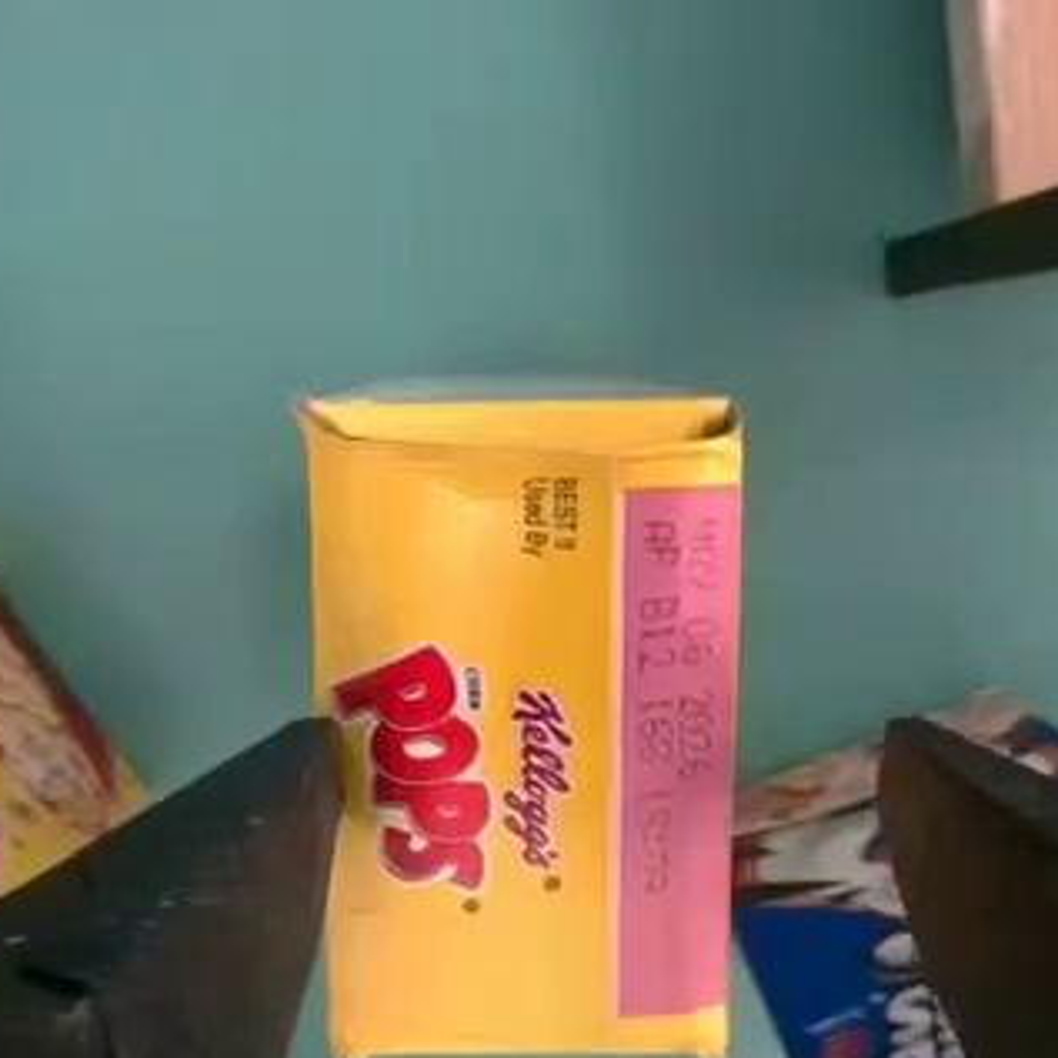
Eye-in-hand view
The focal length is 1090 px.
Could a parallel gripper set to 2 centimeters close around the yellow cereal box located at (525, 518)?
No
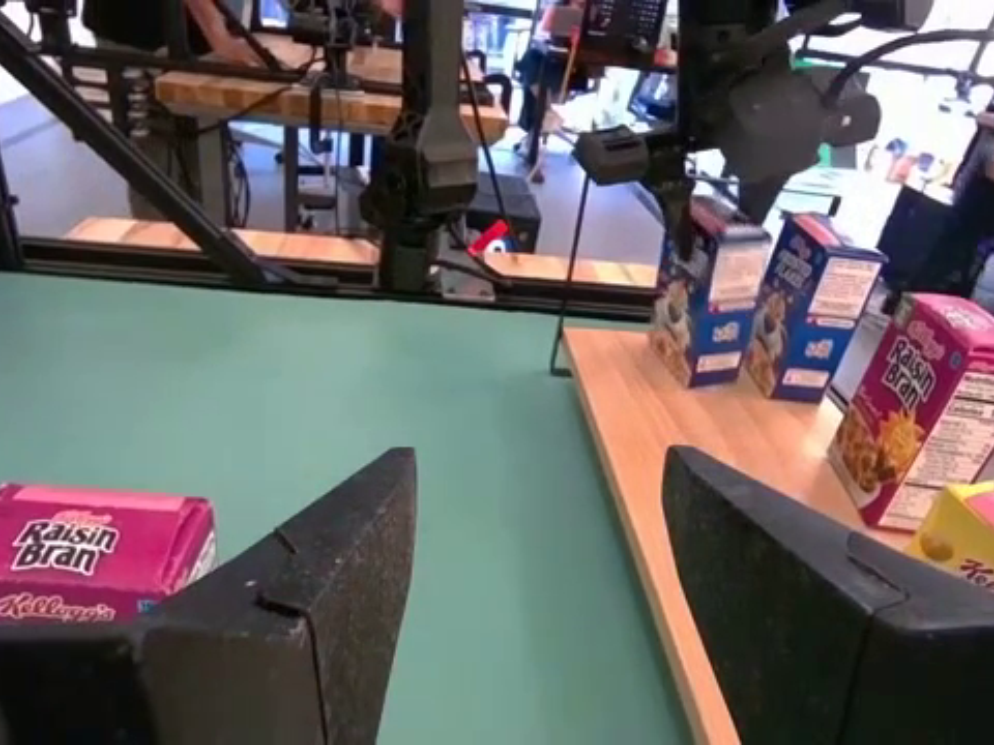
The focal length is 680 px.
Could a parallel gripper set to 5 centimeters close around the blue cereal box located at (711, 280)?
No
